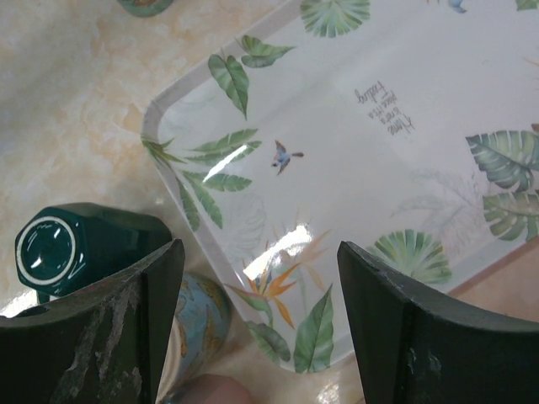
Prompt: Moving the leaf-patterned tray near (x=360, y=121) which way, left or right, would make it more off-centre in the picture?
Response: Right.

Prompt: Cropping away the half of the image with the part of the leaf-patterned tray near (x=360, y=121), which half would be kept, left or right?
Response: Left.

Prompt: Which half, bottom or top, does the dark green mug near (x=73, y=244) occupy after the frame is given a three-quarter turn clockwise?
Response: Bottom.

